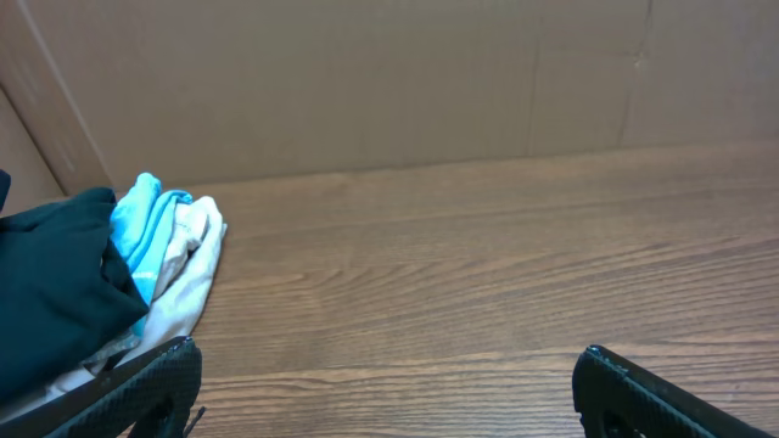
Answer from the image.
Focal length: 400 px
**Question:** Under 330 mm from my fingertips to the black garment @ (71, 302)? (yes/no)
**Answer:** Yes

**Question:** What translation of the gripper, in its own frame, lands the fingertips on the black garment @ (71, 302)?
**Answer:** Left 195 mm; down 78 mm; forward 121 mm

